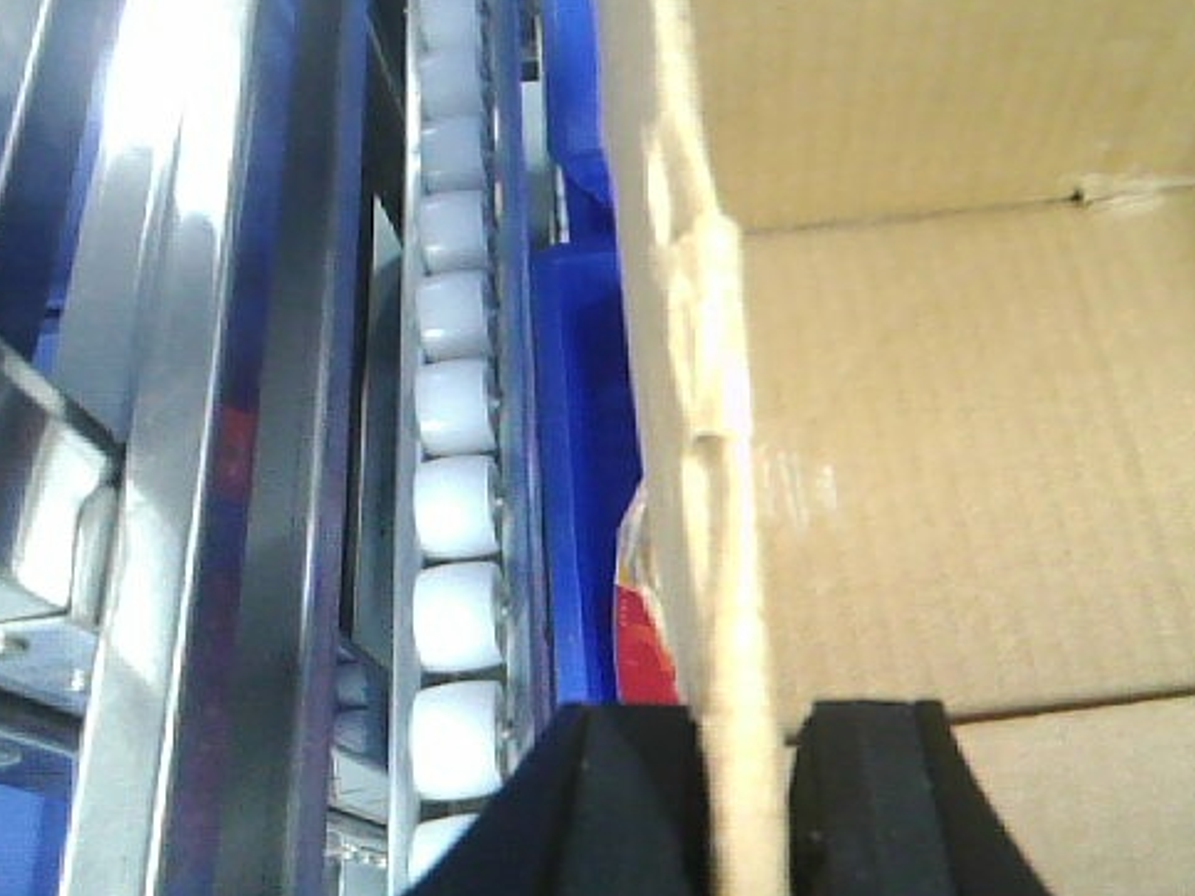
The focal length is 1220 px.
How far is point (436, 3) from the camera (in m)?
0.466
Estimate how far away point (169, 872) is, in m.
0.297
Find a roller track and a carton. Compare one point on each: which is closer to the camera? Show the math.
Roller track: pixel (454, 441), depth ≈ 38.2 cm
Carton: pixel (1129, 464), depth ≈ 32.6 cm
Comparison: 32.6 < 38.2
Answer: carton
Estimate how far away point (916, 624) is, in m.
0.306
